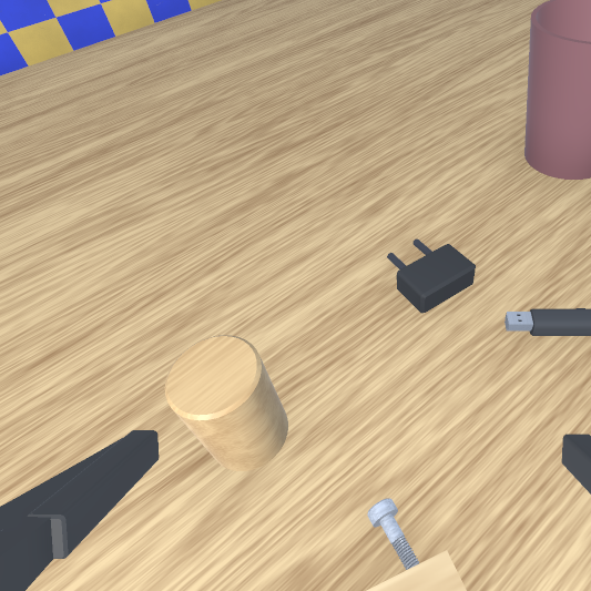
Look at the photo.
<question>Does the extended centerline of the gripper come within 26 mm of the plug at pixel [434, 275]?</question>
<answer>No</answer>
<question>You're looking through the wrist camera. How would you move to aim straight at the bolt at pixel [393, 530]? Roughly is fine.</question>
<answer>13 mm right, then 53 mm down</answer>
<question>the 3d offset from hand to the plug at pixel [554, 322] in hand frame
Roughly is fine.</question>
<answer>96 mm right, then 16 mm up, then 105 mm forward</answer>
